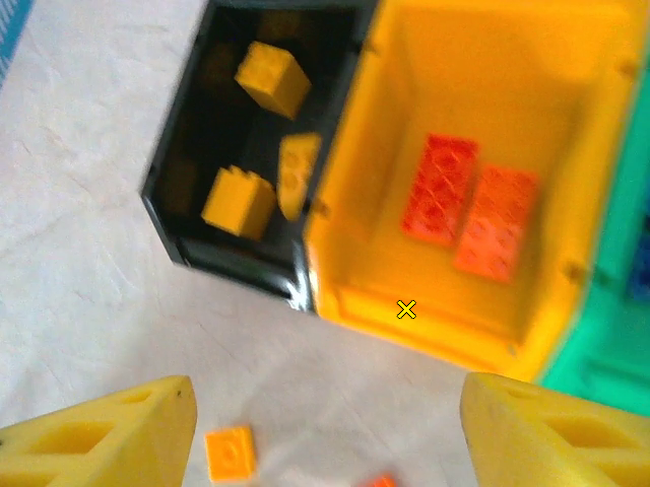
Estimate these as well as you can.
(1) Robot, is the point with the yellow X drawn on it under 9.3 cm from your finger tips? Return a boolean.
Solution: false
